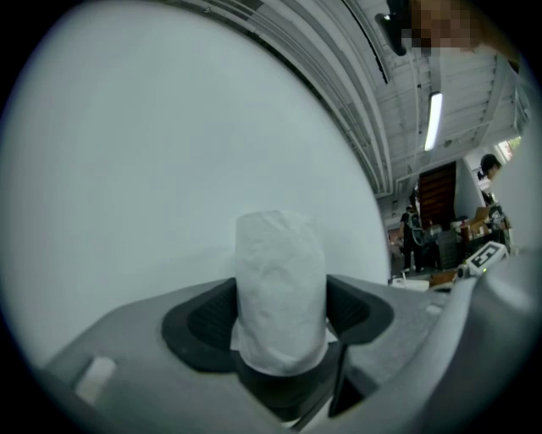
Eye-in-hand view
1. How far off is the toilet paper roll at (279, 271) from the spot at (355, 114)? (Unit: meters) Round it. Digits only.
1.92
2. The spot at (227, 126) nearer to the lens than the spot at (272, 298)? (yes/no)
no
3. the toilet paper roll at (279, 271) or the spot at (355, 114) nearer to camera
toilet paper roll at (279, 271)
